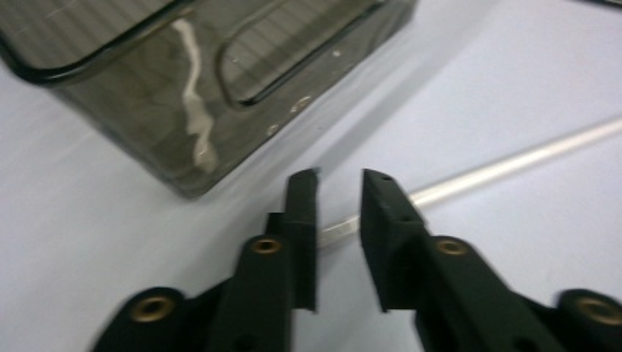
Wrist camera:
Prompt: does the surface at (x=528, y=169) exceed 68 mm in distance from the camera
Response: yes

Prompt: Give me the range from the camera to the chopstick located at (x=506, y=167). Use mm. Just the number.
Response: 138

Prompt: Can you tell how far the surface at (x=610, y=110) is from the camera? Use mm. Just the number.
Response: 146

